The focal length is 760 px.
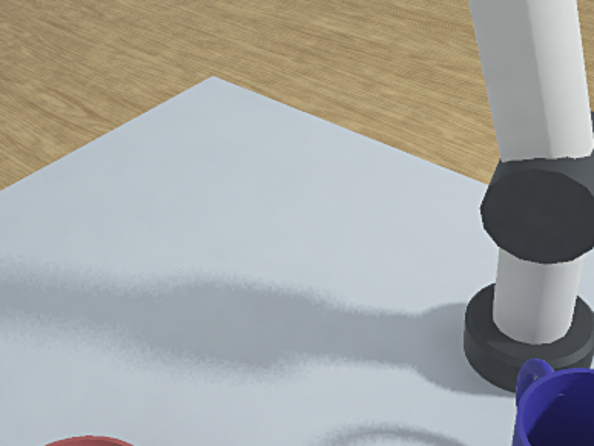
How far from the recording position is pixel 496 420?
1.658 ft

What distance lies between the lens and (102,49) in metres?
2.633

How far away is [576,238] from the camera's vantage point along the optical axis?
432 millimetres

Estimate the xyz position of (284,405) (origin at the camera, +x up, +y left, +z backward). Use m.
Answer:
(-0.128, 0.009, -0.530)

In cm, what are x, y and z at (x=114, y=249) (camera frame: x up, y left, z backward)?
(-2.4, 16.6, -68.5)

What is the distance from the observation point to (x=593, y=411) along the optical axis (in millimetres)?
417

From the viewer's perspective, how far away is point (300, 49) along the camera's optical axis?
2.481 m

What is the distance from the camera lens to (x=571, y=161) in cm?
42.1

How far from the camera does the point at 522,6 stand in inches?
14.89

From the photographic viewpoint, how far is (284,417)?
521 mm

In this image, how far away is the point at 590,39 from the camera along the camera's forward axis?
2.345 meters
